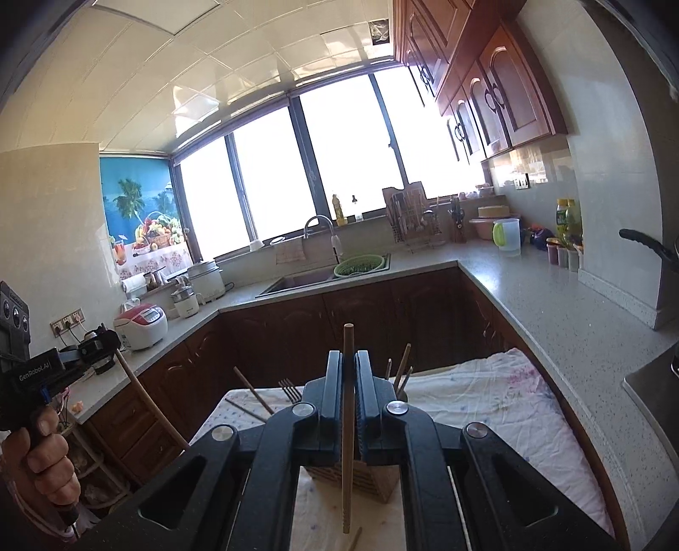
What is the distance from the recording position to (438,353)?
4.475 ft

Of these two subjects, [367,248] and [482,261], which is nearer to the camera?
[482,261]

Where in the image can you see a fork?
(291,389)

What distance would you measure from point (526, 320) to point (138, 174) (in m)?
2.688

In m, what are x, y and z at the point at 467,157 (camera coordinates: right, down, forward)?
(0.726, -0.798, 1.289)

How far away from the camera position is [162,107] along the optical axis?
3.700 ft

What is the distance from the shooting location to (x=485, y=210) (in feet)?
4.591

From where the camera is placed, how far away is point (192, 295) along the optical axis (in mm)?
1554

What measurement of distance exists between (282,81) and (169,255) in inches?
69.31

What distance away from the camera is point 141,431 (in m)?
0.786

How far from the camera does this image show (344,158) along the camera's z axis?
182.0 centimetres

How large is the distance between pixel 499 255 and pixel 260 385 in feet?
5.475

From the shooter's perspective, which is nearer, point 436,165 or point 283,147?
point 436,165

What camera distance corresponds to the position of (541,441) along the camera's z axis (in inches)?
10.80

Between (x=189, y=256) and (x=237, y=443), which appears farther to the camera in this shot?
(x=189, y=256)

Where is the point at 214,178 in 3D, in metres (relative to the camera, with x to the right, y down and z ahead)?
(-1.203, -1.035, 2.025)

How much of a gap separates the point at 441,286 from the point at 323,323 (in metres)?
0.660

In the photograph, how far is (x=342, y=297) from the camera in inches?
53.58

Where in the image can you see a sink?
(297, 282)

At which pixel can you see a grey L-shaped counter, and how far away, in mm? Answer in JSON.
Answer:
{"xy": [552, 314], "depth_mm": 501}
